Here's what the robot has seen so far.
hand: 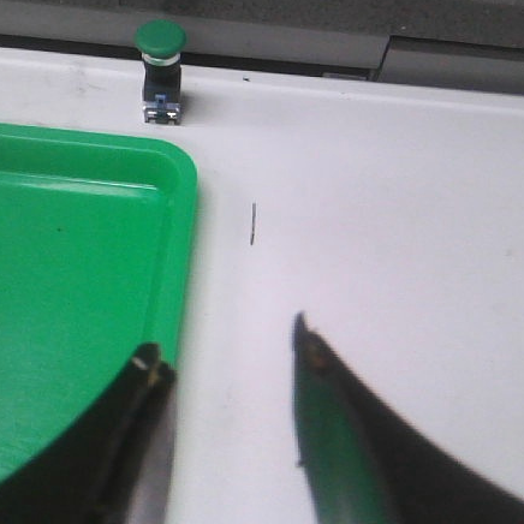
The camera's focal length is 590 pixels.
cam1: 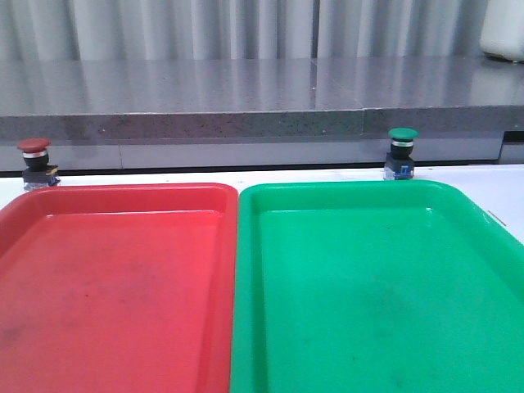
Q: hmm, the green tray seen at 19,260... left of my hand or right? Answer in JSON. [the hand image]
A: {"answer": "left"}
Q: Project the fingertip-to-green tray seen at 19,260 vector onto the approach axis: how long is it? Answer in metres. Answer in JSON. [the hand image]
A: {"answer_m": 0.268}
